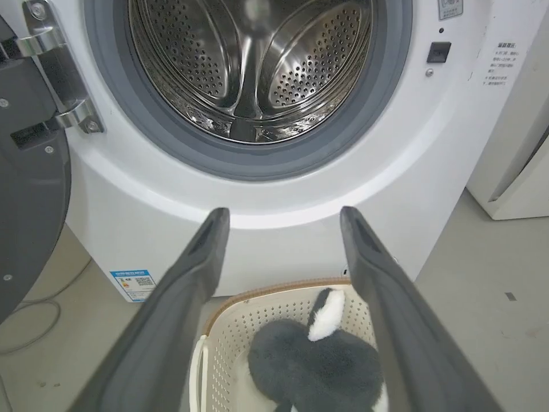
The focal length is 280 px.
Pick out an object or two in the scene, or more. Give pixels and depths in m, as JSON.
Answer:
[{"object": "toy", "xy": [316, 360], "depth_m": 0.421}]

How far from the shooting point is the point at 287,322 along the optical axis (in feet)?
1.594

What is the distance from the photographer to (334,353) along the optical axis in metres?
0.426

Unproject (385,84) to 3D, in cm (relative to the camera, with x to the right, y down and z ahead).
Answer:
(13.2, -14.5, 32.3)

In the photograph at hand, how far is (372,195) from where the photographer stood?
0.416 metres

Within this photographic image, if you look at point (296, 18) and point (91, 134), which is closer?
point (91, 134)

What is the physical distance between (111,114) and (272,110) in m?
0.462

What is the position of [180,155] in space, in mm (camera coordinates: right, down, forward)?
(-128, -68, 387)

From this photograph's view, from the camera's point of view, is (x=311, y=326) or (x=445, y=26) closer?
(x=445, y=26)

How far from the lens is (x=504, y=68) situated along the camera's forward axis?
293 millimetres

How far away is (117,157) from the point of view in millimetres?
385

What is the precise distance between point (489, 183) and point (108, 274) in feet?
3.082

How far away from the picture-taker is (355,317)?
50.4 centimetres

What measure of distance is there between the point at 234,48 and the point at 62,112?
44.7 centimetres

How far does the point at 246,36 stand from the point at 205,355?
638 millimetres

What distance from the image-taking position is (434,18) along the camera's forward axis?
0.277 meters

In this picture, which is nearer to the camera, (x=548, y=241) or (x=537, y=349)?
(x=537, y=349)

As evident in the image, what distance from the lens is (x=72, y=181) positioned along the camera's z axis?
385 mm
